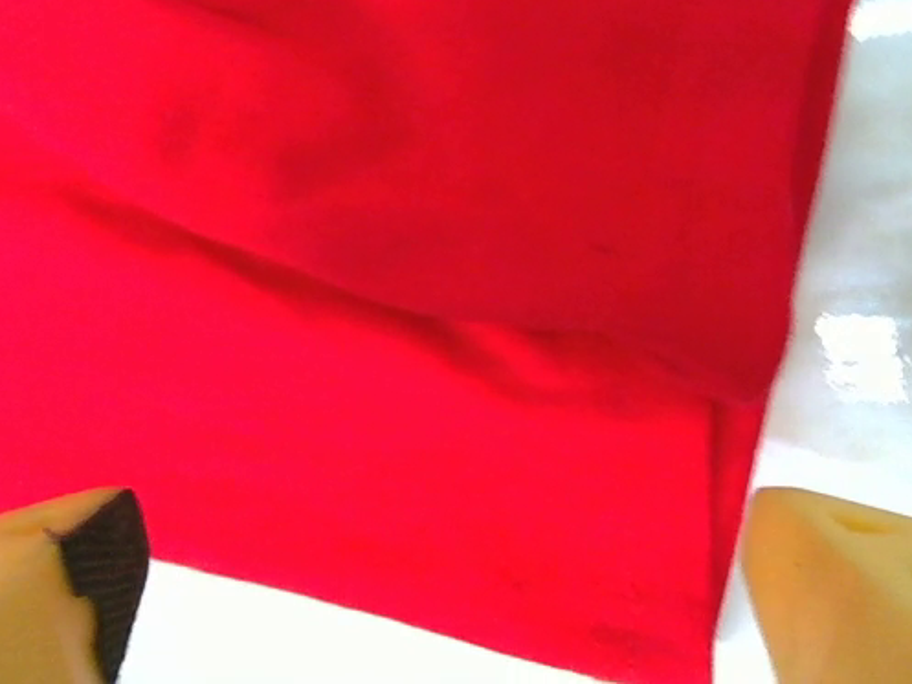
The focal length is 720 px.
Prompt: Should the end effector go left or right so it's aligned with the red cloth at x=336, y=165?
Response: left

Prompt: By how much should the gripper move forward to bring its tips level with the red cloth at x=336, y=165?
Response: around 5.3 cm

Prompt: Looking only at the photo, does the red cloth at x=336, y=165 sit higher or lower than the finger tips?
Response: higher

